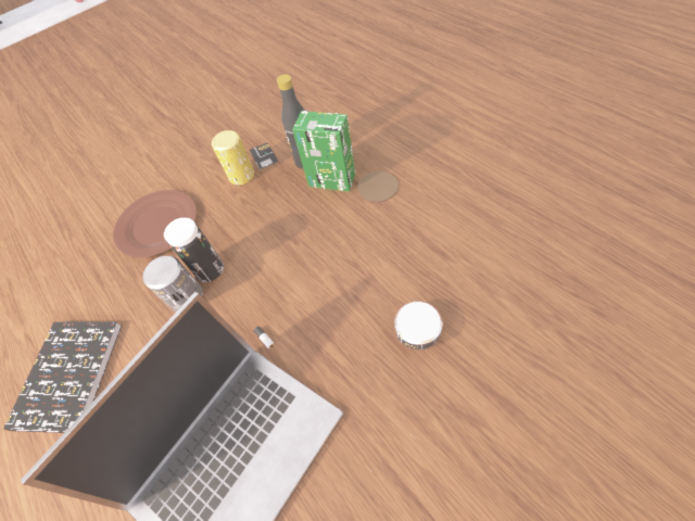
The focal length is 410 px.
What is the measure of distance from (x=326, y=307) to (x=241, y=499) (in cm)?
35.3

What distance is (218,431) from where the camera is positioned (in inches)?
27.82

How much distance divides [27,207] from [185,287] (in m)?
0.628

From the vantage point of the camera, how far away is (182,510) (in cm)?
64.7

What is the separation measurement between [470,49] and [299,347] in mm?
1023

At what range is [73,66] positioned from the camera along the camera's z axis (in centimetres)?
146.7

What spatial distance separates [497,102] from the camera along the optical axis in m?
1.094

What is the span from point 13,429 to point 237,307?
44.1 cm

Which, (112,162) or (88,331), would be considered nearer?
(88,331)

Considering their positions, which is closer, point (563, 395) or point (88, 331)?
point (563, 395)

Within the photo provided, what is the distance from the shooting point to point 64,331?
847mm

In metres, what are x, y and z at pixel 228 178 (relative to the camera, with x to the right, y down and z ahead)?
(-0.304, -0.210, 1.061)

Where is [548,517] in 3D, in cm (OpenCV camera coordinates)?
(29.0, 37.0, 59.7)

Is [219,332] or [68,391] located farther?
[68,391]

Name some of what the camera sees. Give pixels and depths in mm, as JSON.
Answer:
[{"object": "can", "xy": [232, 156], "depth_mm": 963}, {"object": "laptop", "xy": [192, 430], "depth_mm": 714}, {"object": "book", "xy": [64, 377], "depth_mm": 791}, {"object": "jar", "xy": [193, 250], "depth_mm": 797}]

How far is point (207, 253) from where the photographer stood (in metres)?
0.832

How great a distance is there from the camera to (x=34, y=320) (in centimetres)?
89.3

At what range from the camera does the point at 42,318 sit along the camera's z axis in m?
0.894
